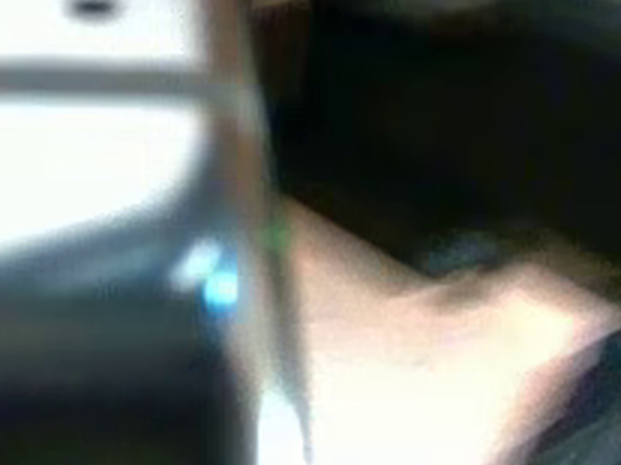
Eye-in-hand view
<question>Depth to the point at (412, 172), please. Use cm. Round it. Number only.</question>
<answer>20</answer>
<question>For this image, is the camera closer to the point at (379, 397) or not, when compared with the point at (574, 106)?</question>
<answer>no</answer>
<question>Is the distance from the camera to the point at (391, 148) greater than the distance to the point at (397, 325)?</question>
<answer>no</answer>
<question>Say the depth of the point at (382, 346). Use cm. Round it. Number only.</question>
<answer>53</answer>
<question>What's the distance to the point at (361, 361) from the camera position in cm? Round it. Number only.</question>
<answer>51</answer>
